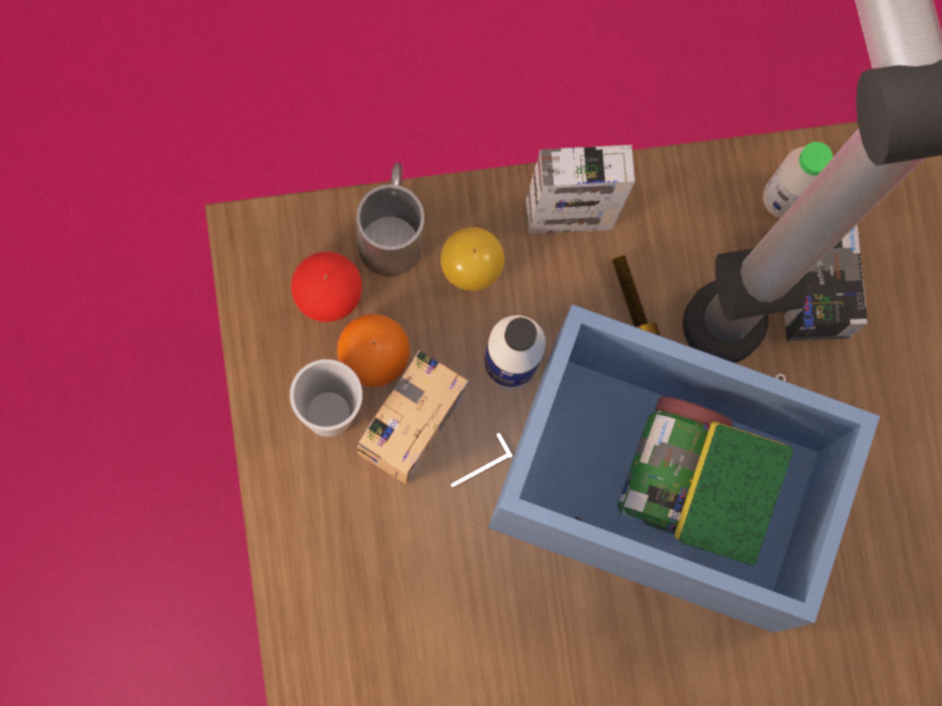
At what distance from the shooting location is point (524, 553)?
5.900 ft

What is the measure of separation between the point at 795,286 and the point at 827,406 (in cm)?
11.7

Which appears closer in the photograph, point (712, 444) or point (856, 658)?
point (712, 444)

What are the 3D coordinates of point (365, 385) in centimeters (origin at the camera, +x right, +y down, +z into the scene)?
(-10.4, 3.2, 179.2)

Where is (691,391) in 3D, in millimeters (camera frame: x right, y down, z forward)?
(215, 37, 1775)

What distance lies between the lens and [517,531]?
174.9 centimetres

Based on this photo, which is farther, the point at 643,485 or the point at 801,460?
the point at 801,460

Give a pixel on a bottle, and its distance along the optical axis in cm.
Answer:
(513, 352), 171.1 cm

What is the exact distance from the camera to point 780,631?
69.51 inches

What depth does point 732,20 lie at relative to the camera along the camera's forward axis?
2872mm

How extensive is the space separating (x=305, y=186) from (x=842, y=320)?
1.190m

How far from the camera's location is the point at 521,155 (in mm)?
2809

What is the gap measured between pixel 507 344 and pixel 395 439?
145 millimetres

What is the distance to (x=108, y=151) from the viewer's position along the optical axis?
9.110ft

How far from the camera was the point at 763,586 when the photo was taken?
1801 mm

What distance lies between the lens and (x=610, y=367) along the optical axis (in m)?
1.798

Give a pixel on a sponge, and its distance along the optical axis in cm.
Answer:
(733, 494), 165.6 cm

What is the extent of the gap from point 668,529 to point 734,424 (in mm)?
179
